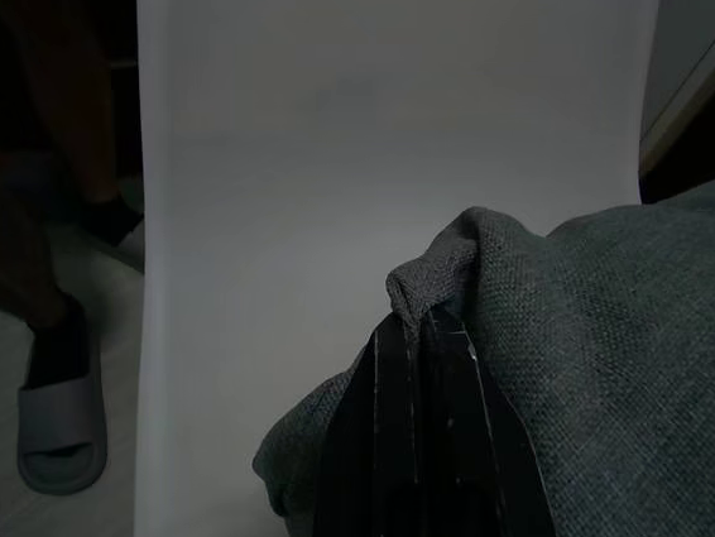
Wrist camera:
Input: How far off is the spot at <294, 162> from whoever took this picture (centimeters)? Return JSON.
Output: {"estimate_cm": 42.3}
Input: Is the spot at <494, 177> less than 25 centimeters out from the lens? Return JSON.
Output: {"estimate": false}
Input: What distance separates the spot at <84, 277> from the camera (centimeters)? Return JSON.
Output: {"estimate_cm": 97.2}
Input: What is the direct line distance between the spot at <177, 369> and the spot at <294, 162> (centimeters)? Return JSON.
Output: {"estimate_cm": 18.8}
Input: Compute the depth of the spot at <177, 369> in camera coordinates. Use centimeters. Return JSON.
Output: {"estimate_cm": 40.2}
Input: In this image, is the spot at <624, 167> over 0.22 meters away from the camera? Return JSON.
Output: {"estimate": true}
